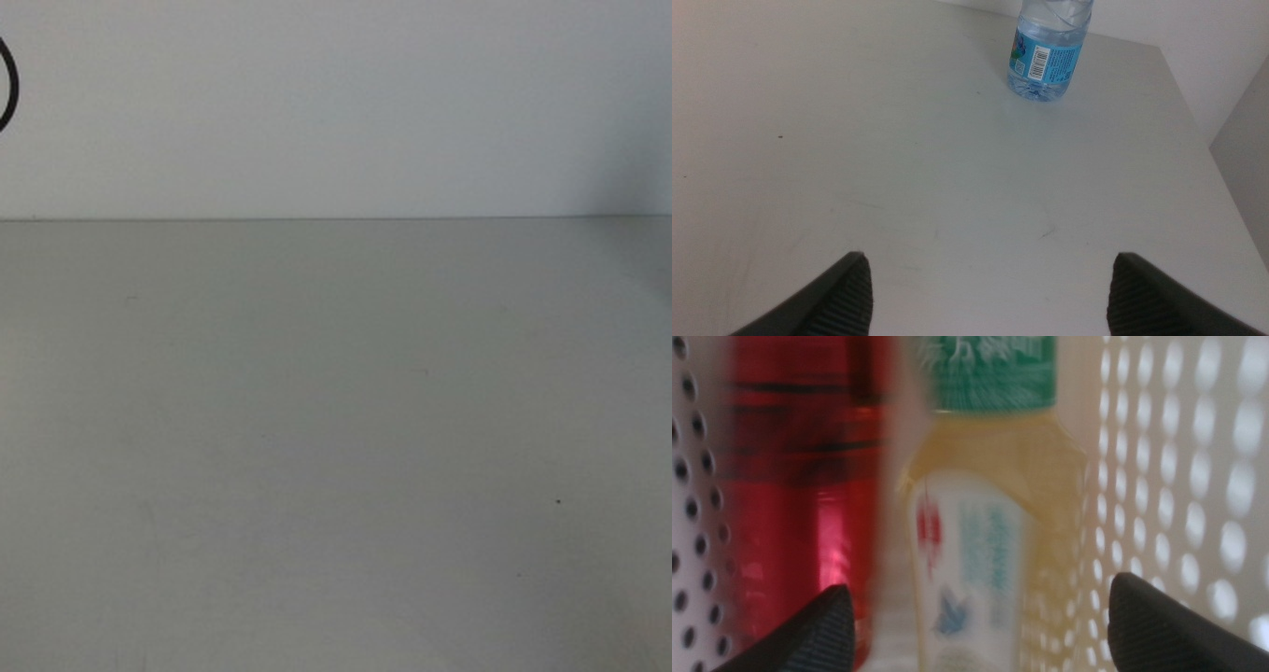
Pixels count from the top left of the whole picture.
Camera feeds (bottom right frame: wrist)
- For the next grasp on the red can at (x=803, y=476), shift left or shift right?
[A] left [B] right
- [A] left
- Estimate how much forward motion is left before the fingertips draw even with the red can at (x=803, y=476).
[A] 2.0 cm [B] 7.7 cm [C] 3.9 cm [D] 15.0 cm
- [B] 7.7 cm
- What is the two-direction offset between the gripper axis and the yellowish tea bottle at (x=989, y=504)? In centimeters, please.
- Right 0.5 cm and up 0.6 cm
- How far does the hand have to reach forward to get level with the yellowish tea bottle at (x=989, y=504)?
[A] 7.2 cm [B] 15.1 cm
- [A] 7.2 cm
- Looking through the wrist camera, do I go up or down to face the red can at (x=803, y=476) head-on?
[A] up [B] down
- [A] up
